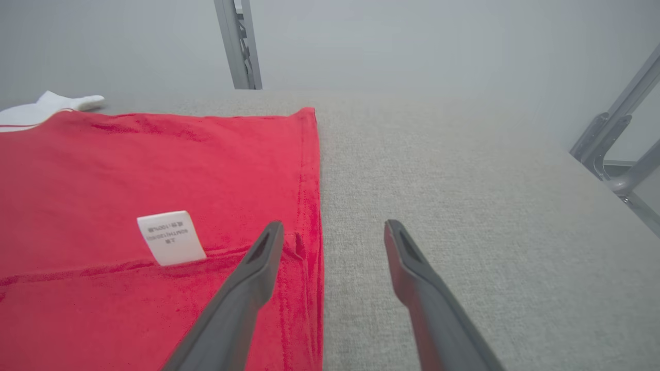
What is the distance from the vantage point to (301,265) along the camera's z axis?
14.9cm

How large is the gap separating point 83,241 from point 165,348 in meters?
0.093

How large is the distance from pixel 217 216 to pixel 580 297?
233 mm

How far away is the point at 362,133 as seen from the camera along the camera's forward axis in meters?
0.262

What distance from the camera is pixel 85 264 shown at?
0.142 metres

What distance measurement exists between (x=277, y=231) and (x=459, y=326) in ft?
0.209

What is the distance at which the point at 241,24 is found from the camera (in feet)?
1.809

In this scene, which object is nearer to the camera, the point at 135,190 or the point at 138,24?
the point at 135,190

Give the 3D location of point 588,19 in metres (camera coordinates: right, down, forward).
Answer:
(0.560, -0.405, 0.509)

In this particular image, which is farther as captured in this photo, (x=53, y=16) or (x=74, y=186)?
(x=53, y=16)

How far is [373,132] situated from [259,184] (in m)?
0.137

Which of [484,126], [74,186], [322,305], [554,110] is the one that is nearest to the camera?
[322,305]

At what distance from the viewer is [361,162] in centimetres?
22.6

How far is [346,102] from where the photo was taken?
320 millimetres

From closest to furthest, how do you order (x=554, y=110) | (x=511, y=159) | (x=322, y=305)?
1. (x=322, y=305)
2. (x=511, y=159)
3. (x=554, y=110)

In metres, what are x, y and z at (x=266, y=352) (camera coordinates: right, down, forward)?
(-0.031, 0.071, 0.124)

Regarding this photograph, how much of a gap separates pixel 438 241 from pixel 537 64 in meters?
0.691

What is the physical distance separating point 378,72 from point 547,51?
38.9 cm

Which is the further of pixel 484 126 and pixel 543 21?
pixel 543 21

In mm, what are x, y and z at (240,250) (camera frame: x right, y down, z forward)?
(-54, 27, 155)

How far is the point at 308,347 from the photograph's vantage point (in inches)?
4.79

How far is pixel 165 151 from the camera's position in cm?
21.6

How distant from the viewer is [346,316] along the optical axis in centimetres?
13.4
